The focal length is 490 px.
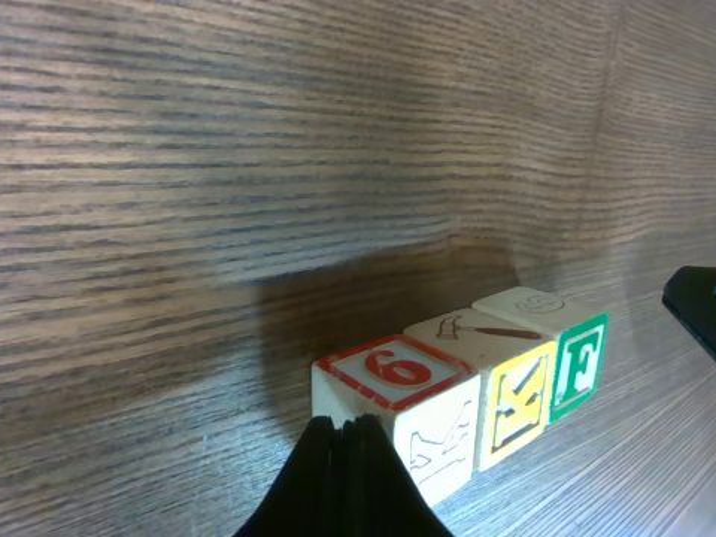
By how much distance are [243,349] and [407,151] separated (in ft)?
0.209

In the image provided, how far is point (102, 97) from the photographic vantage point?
0.260 feet

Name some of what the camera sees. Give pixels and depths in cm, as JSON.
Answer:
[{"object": "pale whitish wooden letter cube", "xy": [394, 391], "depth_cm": 10.4}, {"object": "yellow wooden letter cube", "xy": [519, 413], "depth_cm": 12.5}]

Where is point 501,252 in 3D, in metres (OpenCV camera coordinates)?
(0.047, -0.005, 0.159)

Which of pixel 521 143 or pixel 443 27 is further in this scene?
pixel 521 143

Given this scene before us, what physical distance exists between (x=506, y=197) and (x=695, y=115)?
15.3 centimetres

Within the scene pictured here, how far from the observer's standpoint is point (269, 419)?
116 millimetres

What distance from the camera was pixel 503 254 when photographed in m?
0.160

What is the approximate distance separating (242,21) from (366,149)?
0.039 metres

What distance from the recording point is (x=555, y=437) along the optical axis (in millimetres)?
217

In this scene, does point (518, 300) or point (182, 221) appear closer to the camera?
point (182, 221)

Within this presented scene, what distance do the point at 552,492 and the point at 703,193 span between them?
18.1cm

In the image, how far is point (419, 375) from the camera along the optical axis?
11.0cm

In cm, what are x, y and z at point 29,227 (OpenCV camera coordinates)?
(-5.3, -0.7, 7.7)

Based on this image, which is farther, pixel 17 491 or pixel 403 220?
pixel 403 220

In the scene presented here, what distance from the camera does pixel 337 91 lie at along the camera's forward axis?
10.8cm

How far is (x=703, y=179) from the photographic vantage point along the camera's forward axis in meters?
0.262

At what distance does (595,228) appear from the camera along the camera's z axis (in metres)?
0.197
